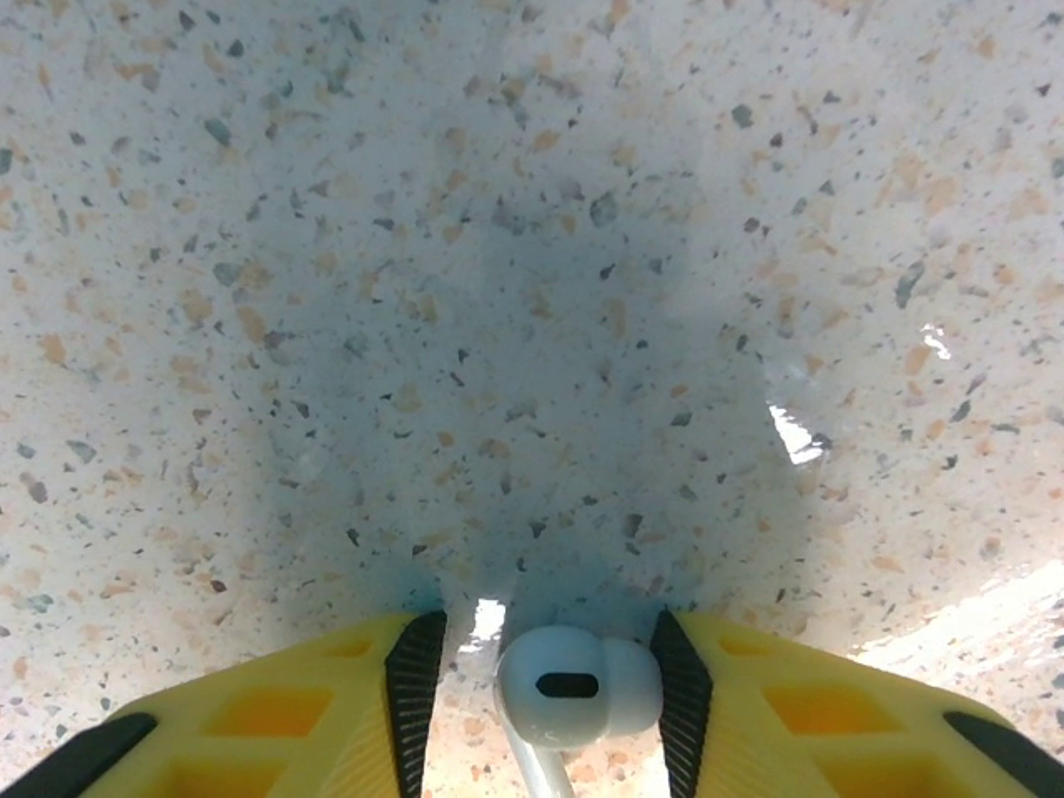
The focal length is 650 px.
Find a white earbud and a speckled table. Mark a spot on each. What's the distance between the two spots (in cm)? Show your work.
White earbud: pixel (569, 685), depth ≈ 8.1 cm
Speckled table: pixel (499, 250), depth ≈ 7.6 cm
Gap in the image plane ≈ 5.4 cm
Depth gap = 8.1 - 7.6 = 0.5 cm
Distance = √(gap in the image plane² + depth gap²) = √(5.4² + 0.5²) = 5.4 cm
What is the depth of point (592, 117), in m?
0.071
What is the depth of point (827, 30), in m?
0.068
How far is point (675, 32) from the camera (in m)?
0.068
